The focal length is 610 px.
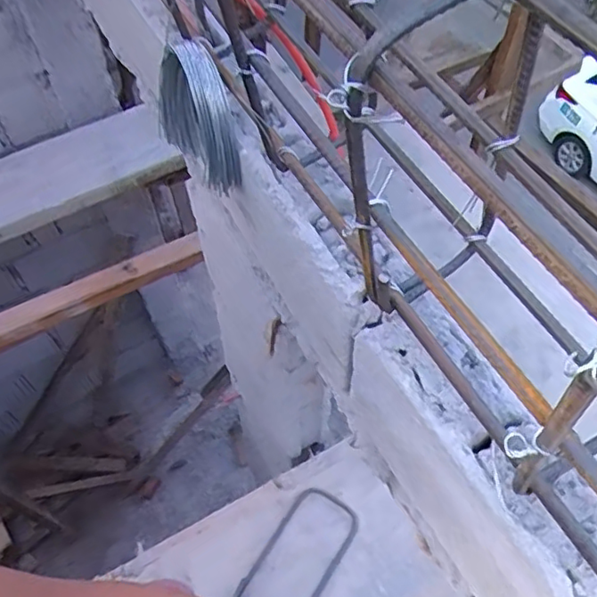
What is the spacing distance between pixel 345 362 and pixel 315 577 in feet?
2.460

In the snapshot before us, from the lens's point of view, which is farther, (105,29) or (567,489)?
(105,29)

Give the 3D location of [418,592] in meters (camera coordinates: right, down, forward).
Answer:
(0.236, 0.578, 1.205)

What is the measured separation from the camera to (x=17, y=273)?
97.88 inches

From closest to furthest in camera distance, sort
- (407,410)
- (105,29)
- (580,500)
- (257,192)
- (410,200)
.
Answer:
(580,500)
(407,410)
(257,192)
(105,29)
(410,200)

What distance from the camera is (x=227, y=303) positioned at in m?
1.477

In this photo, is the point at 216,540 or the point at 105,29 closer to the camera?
the point at 105,29

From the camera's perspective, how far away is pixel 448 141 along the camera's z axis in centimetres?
27.8

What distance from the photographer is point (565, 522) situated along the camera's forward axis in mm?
425

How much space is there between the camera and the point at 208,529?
129.6cm

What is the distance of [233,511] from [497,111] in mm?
1451

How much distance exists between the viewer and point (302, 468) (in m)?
1.350

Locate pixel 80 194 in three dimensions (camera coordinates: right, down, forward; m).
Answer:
(-0.608, -0.290, 1.708)

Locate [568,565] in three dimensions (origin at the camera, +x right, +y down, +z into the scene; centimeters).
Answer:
(20.4, 20.1, 46.1)

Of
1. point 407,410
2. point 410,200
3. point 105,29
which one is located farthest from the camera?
point 410,200

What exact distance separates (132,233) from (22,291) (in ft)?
1.804

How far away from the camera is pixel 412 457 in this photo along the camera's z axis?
618mm

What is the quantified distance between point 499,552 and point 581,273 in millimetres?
352

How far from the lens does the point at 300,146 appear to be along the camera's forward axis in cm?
71.3

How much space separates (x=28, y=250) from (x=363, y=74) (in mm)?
2384

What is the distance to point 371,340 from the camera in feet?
1.910

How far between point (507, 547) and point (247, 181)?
1.563ft

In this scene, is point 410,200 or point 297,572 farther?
point 410,200
